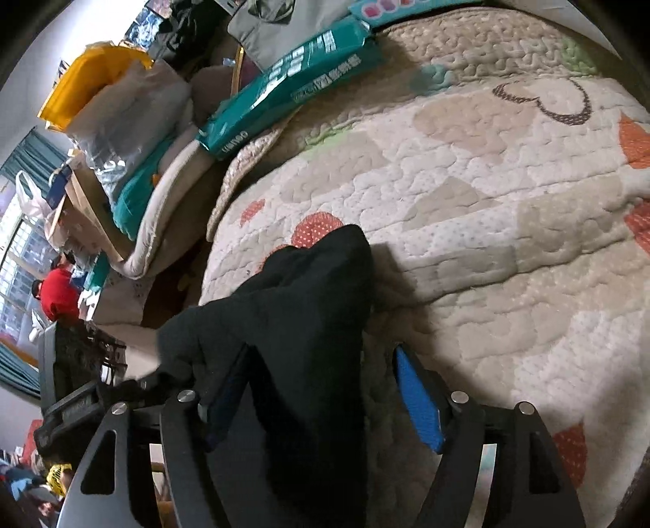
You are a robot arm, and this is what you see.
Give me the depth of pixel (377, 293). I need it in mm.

approx. 154mm

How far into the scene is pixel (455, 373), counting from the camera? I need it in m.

approx. 0.119m

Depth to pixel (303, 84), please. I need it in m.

approx. 0.246m

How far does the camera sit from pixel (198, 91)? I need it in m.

approx. 0.480m

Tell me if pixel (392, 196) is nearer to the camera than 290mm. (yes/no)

yes

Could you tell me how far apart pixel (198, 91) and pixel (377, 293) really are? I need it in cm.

approx. 72.4cm

